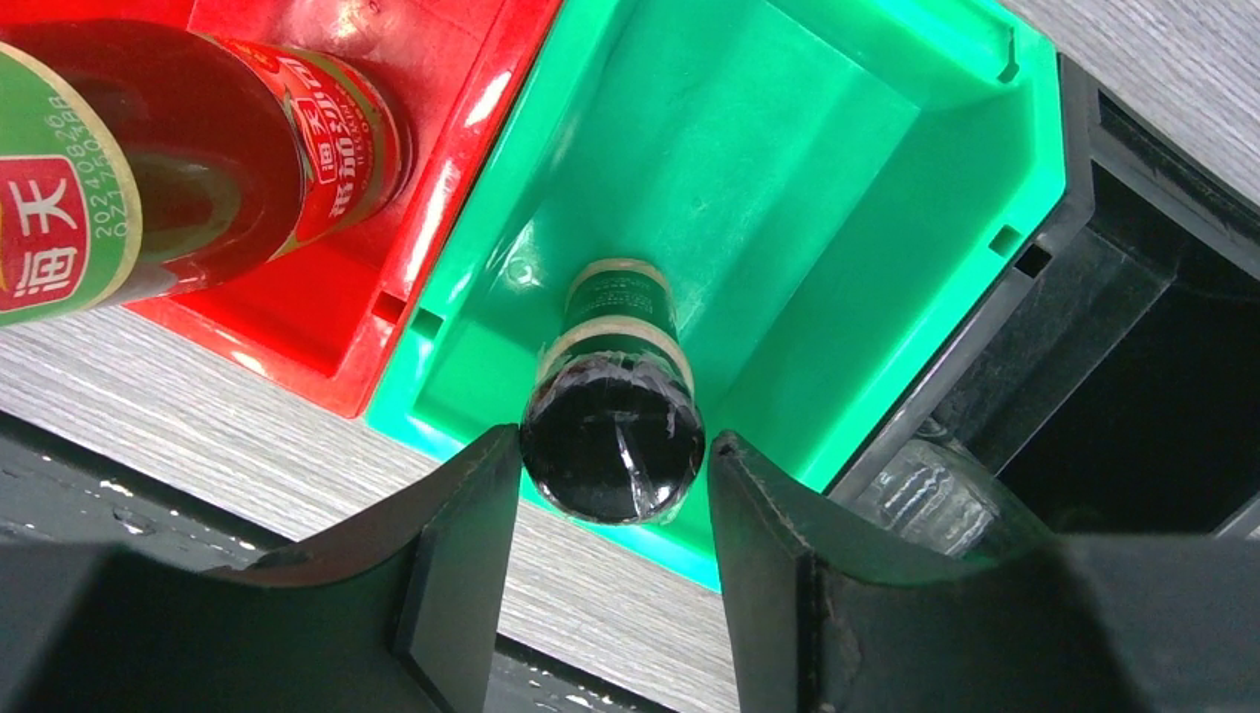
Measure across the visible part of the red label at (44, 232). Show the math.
True size ~ 2.0 cm
Edges: (44, 156), (44, 303)
Size in the image = 303 - 156 = 147 px
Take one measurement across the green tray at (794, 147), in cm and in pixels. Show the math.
True size ~ 13.3 cm
Edges: (465, 209), (1013, 254)
Size in the image = sqrt((1013 - 465)**2 + (254 - 209)**2) = 550 px
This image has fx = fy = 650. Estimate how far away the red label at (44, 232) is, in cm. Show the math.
Depth = focal length * true size / size in the image = 650 * 2.0 / 147 = 8.8 cm
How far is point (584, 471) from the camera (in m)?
0.13
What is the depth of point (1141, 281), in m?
0.24
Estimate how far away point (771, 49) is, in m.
0.21
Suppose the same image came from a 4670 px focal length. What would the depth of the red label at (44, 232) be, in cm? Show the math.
Depth = focal length * true size / size in the image = 4670 * 2.0 / 147 = 63.5 cm
